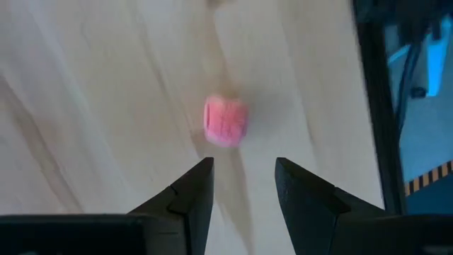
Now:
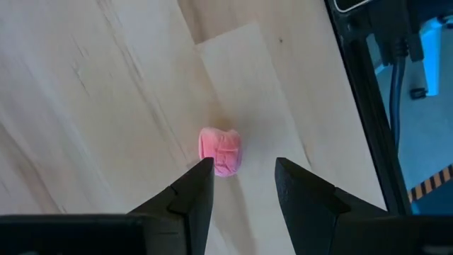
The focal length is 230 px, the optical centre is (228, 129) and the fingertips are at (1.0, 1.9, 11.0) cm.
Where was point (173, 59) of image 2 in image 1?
[184, 22]
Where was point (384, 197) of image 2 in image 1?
[382, 192]
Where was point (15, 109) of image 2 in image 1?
[15, 59]
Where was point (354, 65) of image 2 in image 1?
[367, 43]
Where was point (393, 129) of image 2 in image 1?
[398, 120]
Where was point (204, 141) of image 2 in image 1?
[211, 109]
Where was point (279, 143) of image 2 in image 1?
[285, 121]
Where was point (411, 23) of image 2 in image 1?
[435, 7]
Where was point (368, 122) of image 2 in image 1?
[374, 110]
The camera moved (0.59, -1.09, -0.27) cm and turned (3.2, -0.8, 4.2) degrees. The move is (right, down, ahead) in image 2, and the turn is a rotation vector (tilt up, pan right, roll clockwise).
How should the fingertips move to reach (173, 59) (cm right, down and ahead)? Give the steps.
Same point in image 1: (184, 22)
Lens distortion: small
Without the rotation = (184, 22) rotated by (-3.2, 0.8, -4.2) degrees = (181, 41)
Parallax in y = 41 - 59 = -18 px
Pixels from centre = 41 - 129 = -88 px
Depth = (focal length * move down - pixels from centre * move ahead) / parallax = (230 * (-1.09) - (-88) * (-0.27)) / (-18) = (-250.7 - 23.76) / (-18) = -274.46 / (-18) = 15.2 cm
Right of the camera = (x - centre x) * depth / focal length = (173 - 228) * 15.2 / 230 = -3.6 cm
Down from the camera = (y - centre y) * depth / focal length = (59 - 129) * 15.2 / 230 = -4.6 cm
From the fingertips = (right, down, depth) - fingertips = (-3.6, -4.6, 15.2) - (1.0, 1.9, 11.0) = (-4.6, -6.5, 4.2) cm
Between the fingers? no
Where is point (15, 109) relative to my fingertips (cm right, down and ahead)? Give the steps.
Same point in image 1: (15, 59)
Lens distortion: small
Without the rotation = (15, 59) rotated by (-3.2, 0.8, -4.2) degrees = (20, 89)
Parallax in y = 89 - 109 = -20 px
Pixels from centre = 89 - 129 = -40 px
Depth = (focal length * move down - pixels from centre * move ahead) / parallax = (230 * (-1.09) - (-40) * (-0.27)) / (-20) = (-250.7 - 10.8) / (-20) = -261.5 / (-20) = 13.1 cm
Right of the camera: about -12.3 cm
Down from the camera: about -1.2 cm
From the fingertips = (right, down, depth) - fingertips = (-12.3, -1.2, 13.1) - (1.0, 1.9, 11.0) = (-13.3, -3.1, 2.1) cm
Between the fingers? no
